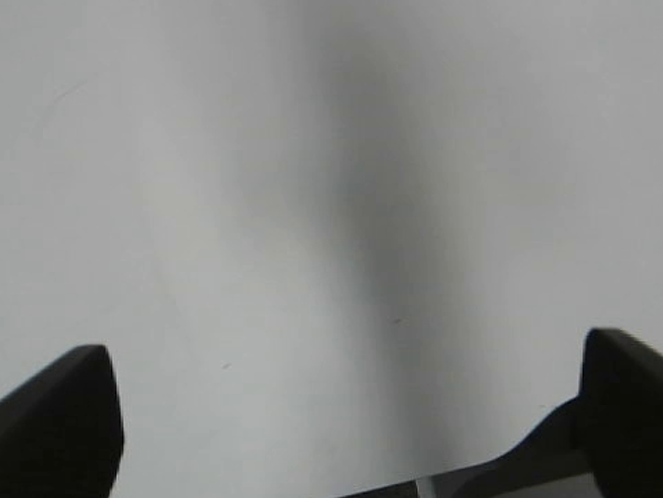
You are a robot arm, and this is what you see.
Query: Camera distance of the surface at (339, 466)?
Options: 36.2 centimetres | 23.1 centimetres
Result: 36.2 centimetres
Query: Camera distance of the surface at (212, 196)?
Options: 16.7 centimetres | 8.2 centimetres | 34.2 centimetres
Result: 34.2 centimetres
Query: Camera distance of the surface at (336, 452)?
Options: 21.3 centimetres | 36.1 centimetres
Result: 36.1 centimetres
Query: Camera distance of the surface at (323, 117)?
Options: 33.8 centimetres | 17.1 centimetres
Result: 33.8 centimetres
